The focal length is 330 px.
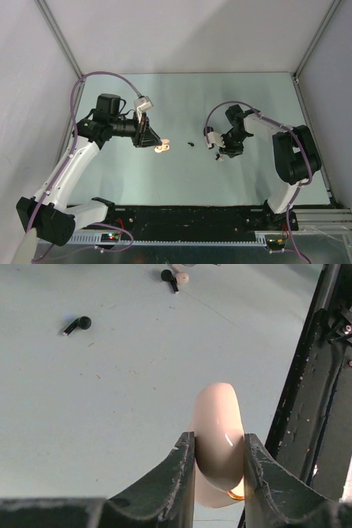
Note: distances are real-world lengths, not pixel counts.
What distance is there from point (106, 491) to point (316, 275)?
0.45 m

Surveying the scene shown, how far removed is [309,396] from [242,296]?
171 mm

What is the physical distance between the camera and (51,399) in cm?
36.5

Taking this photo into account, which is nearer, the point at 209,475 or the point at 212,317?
the point at 209,475

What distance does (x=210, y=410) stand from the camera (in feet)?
0.48

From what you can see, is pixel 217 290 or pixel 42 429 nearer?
pixel 42 429

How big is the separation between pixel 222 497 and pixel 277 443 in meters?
0.29

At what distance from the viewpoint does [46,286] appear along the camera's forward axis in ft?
1.28

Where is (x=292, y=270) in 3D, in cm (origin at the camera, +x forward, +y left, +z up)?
(50.4, -18.4, 19.8)

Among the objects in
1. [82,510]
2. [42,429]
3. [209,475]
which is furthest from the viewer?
[42,429]

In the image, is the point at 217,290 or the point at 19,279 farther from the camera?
the point at 217,290

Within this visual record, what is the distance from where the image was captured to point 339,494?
433 mm

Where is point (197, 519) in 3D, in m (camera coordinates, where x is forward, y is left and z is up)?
(0.379, -0.025, -0.140)

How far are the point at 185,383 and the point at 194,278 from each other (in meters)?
0.15

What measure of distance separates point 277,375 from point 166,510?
1.351 feet

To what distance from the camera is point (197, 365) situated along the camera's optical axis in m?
0.42

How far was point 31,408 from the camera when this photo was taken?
1.175 ft

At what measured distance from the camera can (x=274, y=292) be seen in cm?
48.3

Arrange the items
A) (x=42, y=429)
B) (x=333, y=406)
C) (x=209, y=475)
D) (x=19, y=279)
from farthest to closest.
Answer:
(x=333, y=406) > (x=19, y=279) > (x=42, y=429) > (x=209, y=475)

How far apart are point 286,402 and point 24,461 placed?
0.32 meters

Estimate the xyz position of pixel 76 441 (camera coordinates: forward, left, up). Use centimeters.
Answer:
(36.3, 10.0, -4.7)

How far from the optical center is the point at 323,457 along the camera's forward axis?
1.441 feet

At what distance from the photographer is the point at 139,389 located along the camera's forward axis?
1.290 feet
